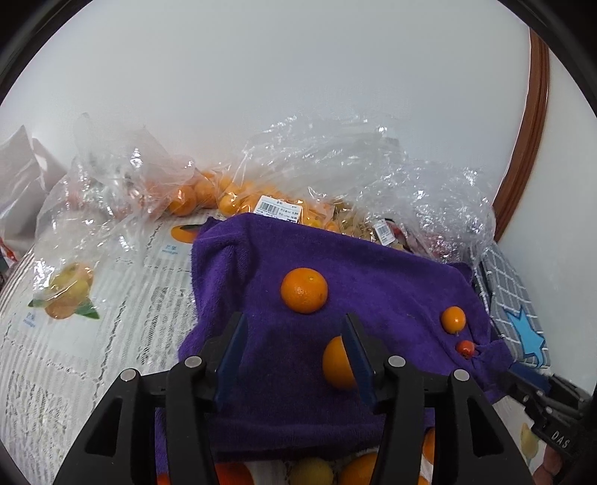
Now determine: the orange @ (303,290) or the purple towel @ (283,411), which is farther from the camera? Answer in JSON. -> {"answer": "orange"}
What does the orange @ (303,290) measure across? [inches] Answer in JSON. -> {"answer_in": 1.6}
